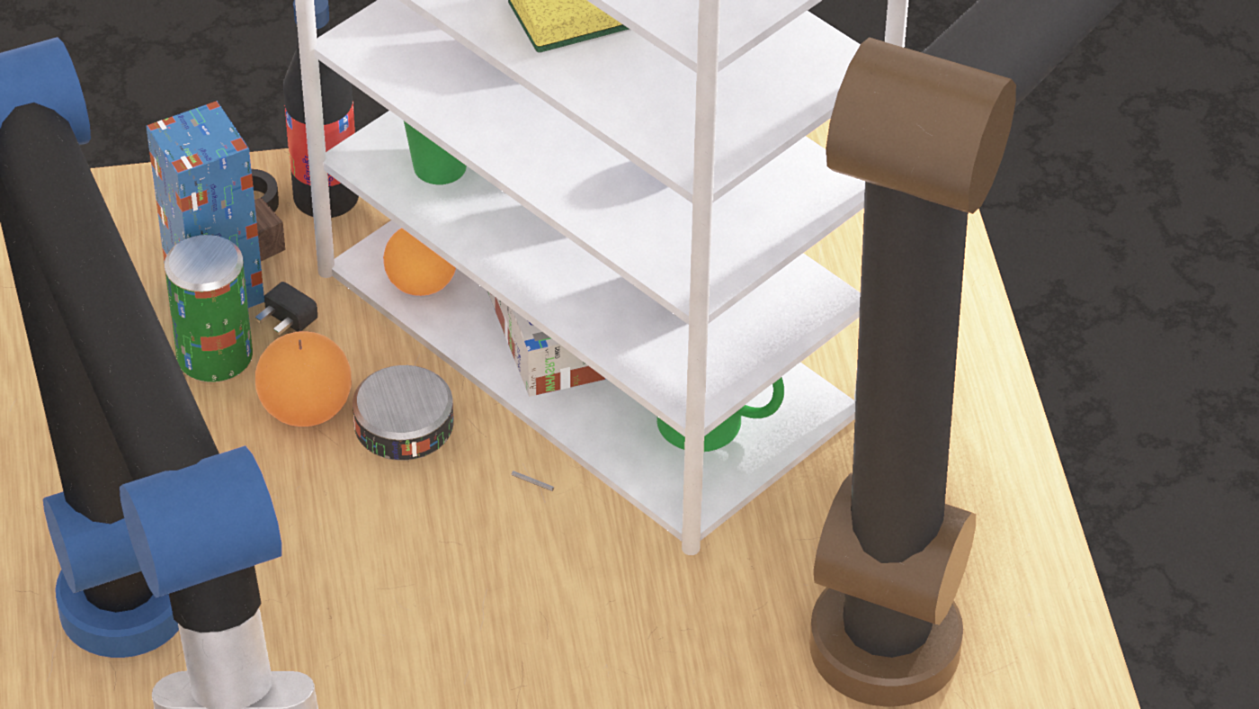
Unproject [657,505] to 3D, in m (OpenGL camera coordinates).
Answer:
(0.024, -0.126, -2.821)

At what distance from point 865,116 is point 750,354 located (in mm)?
566

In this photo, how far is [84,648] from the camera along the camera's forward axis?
271.8 cm

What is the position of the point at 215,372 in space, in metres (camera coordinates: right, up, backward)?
(-0.356, -0.016, -2.909)

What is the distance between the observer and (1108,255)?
14.109 ft

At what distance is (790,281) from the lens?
2.817m

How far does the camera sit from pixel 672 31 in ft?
8.001

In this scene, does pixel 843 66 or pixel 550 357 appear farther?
pixel 550 357

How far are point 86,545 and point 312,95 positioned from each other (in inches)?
17.81

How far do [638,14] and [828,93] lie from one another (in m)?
0.206

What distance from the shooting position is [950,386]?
8.035 ft

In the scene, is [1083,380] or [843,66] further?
[1083,380]

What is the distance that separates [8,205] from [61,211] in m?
0.121

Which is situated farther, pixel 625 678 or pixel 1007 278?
pixel 1007 278

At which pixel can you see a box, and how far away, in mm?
[206, 185], 2855 mm

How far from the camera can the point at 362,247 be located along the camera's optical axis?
302.3 centimetres

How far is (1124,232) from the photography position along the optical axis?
4.328m

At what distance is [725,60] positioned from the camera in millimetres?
2422
